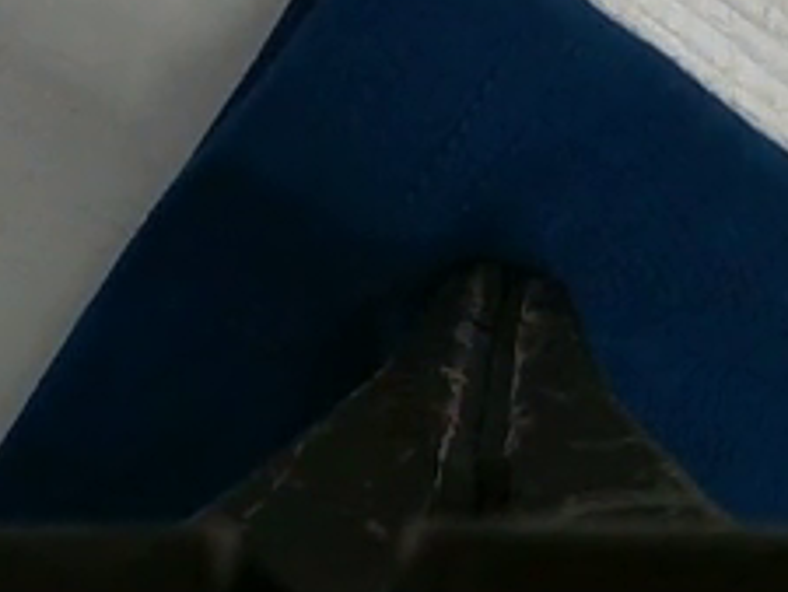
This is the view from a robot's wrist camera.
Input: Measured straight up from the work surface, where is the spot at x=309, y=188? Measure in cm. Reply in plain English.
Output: Its height is 0.0 cm.
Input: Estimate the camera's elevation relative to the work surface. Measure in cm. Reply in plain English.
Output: The camera is at 14.4 cm.
